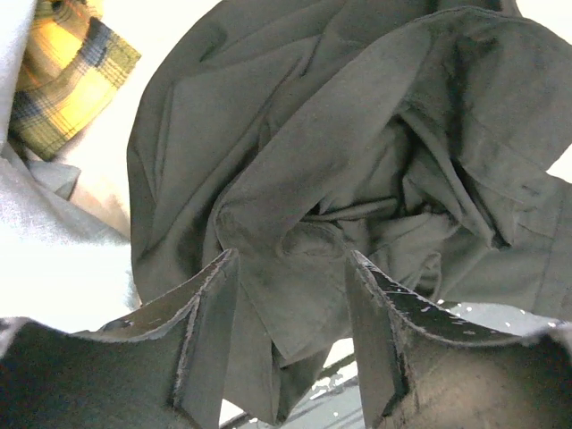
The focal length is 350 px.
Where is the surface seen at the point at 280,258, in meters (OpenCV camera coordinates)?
(-0.006, 0.025, 0.200)

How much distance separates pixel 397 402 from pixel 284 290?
0.150 m

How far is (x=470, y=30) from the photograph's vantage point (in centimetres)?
17.5

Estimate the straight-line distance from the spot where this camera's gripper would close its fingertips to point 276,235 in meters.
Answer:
0.033

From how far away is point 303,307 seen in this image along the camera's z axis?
230mm

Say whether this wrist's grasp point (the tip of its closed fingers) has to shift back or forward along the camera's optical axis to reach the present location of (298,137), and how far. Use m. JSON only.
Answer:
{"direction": "forward", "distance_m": 0.023}

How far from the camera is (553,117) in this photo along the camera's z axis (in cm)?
19.9

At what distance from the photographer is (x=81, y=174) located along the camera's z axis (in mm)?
301

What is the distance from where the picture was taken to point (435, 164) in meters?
0.241

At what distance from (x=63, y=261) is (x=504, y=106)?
0.923ft

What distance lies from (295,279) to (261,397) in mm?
97

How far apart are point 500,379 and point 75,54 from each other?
1.158 ft

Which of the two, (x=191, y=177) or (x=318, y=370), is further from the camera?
(x=318, y=370)

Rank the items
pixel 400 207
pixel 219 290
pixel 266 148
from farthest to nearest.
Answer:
pixel 400 207
pixel 266 148
pixel 219 290

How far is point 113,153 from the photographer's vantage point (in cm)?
30.1

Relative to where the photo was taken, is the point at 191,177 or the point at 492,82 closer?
the point at 492,82

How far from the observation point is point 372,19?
23.3 centimetres

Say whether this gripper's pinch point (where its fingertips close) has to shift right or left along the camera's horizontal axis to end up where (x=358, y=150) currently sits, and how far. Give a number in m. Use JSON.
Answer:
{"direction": "right", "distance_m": 0.033}

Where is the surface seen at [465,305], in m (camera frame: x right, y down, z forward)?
(0.155, 0.080, 0.308)

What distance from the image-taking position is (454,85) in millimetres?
203

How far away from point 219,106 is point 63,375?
8.16 inches

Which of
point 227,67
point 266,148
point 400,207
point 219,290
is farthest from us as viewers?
point 400,207

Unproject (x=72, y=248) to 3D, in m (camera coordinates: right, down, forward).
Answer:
(-0.137, 0.021, 0.218)

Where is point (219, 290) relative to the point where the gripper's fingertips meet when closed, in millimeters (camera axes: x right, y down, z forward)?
(-23, 4, -42)

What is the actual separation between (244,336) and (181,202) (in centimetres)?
9.9

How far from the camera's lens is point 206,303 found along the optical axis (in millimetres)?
92
